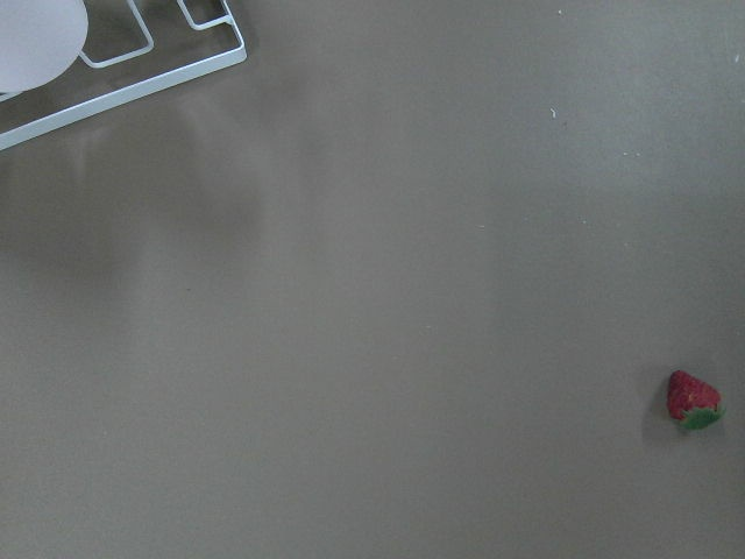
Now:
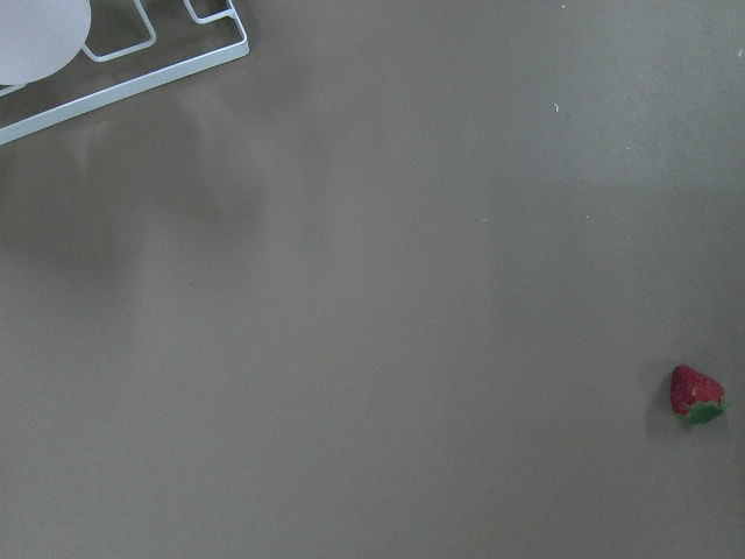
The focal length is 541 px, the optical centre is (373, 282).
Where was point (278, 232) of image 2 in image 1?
[276, 238]
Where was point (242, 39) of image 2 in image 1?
[240, 45]
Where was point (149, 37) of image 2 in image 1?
[147, 44]
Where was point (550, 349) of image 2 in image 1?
[547, 355]
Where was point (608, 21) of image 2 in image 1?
[605, 27]
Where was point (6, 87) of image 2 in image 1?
[2, 95]
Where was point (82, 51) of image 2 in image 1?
[79, 58]
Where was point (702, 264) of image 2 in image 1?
[699, 270]
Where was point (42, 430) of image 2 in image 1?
[39, 437]
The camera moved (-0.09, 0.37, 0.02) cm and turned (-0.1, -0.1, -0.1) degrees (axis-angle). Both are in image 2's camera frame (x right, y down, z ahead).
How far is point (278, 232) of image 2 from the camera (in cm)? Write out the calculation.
Match in image 1: (276, 238)
Lens distortion: small
Corrected for the turn = (276, 238) rotated by (0.1, 0.1, 0.1) degrees = (277, 237)
Disparity in y = 237 - 232 = 5 px, too small to triangulate
Depth by eye ≈ 36.0 cm
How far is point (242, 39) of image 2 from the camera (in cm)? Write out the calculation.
Match in image 1: (240, 45)
Lens distortion: small
Corrected for the turn = (240, 45) rotated by (0.1, 0.1, 0.1) degrees = (241, 44)
Disparity in y = 44 - 39 = 5 px, too small to triangulate
Depth by eye ≈ 37.9 cm
